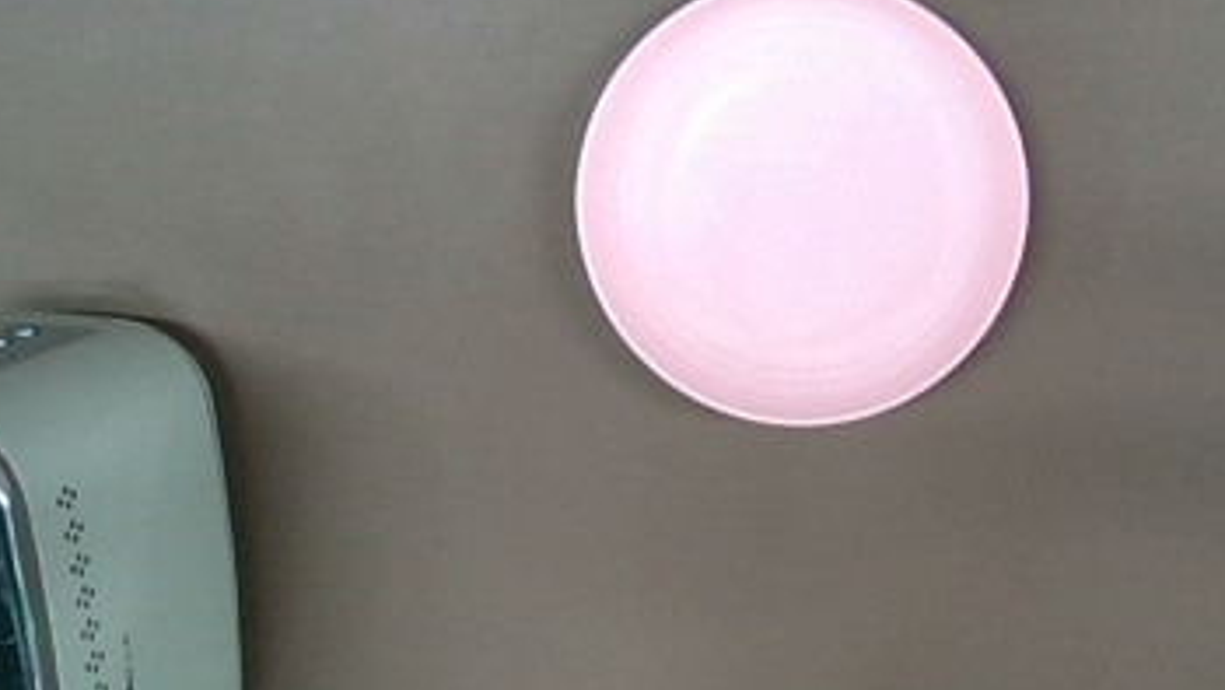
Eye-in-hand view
Operator: Am I right that the pink plate is wider than 4 inches? Return a boolean.
Robot: True
Operator: Depth reading at the pink plate? Use inches.
Robot: 24.0 inches.
